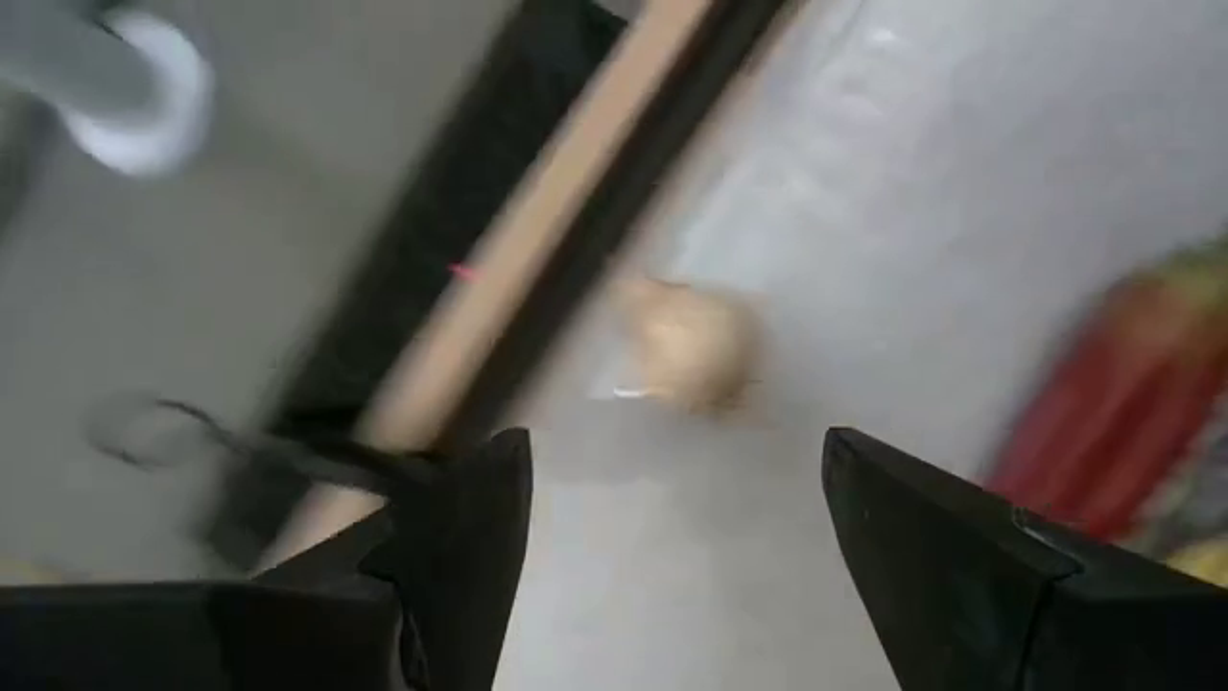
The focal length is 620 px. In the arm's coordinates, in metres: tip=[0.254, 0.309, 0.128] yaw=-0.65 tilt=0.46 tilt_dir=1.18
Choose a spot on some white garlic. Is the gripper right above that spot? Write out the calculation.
White garlic: pixel (689, 342)
Spot straight below the gripper: (690, 435)
Error right in the image ≈ 0.000 m
Error up in the image ≈ 0.029 m
Image right, in the arm's axes = (cos(yaw), sin(yaw)) = (cos(-0.65), sin(-0.65)) = (0.796, -0.605)
Image up, in the arm's axes = (-sin(yaw), cos(yaw)) = (0.605, 0.796)
Move = error right * image right + error up * image up = 0.000 * (0.796, -0.605) + 0.029 * (0.605, 0.796) = (0.018, 0.023) m
New position = tip + move = (0.254, 0.309) + (0.018, 0.023) = (0.272, 0.332) m
Distance to move = sqrt(0.018^2 + 0.023^2) = 0.029 m
Lined up (within 0.02 m)? 0.029 >= 0.02, so no
